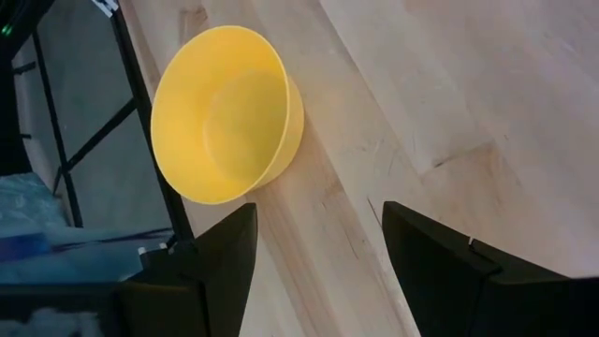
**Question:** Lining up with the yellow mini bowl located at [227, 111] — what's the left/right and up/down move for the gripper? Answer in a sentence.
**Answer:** Relative to where the gripper currently aims, the yellow mini bowl lies 2.7 inches to the left and 0.5 inches up.

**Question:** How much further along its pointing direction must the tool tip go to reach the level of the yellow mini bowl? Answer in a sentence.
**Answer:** The yellow mini bowl lies ahead of the gripper tips, along the gripper axis, by 6.2 inches.

